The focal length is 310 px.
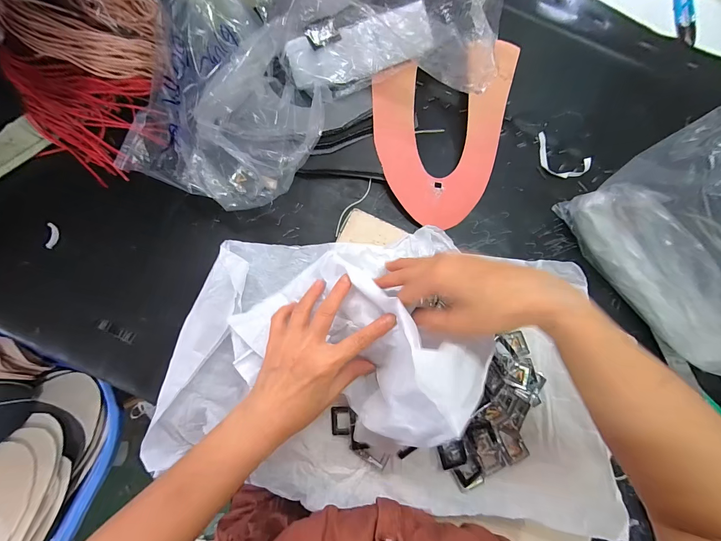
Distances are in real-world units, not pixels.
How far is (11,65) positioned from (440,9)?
533 mm

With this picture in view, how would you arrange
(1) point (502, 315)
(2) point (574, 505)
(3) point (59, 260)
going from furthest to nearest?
(3) point (59, 260) → (2) point (574, 505) → (1) point (502, 315)

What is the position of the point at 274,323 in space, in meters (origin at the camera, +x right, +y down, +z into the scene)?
(-0.091, 0.056, 0.327)

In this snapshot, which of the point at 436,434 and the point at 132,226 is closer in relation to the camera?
the point at 436,434

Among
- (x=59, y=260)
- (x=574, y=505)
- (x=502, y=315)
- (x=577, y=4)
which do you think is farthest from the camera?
(x=577, y=4)

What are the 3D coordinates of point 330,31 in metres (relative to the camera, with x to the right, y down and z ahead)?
(-0.037, -0.294, 0.382)

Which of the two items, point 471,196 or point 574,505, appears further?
point 471,196

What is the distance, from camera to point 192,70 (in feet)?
1.134

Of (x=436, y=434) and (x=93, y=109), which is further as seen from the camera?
(x=93, y=109)

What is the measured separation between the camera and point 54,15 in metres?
0.363

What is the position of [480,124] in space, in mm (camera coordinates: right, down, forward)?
(169, -206, 437)

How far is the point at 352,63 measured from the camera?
1.308ft

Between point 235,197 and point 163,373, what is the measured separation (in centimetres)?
21.9

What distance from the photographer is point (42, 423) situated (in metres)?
0.489

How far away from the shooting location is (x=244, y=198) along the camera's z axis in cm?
39.0

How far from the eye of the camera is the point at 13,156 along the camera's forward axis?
37.5cm

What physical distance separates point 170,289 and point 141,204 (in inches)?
4.56

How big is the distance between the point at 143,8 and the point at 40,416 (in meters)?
0.609

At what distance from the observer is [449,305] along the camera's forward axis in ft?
0.839

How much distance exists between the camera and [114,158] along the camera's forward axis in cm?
38.1

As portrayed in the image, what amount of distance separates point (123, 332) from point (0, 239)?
185mm

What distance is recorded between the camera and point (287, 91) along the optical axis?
0.396 meters

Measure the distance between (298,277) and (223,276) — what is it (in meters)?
0.086
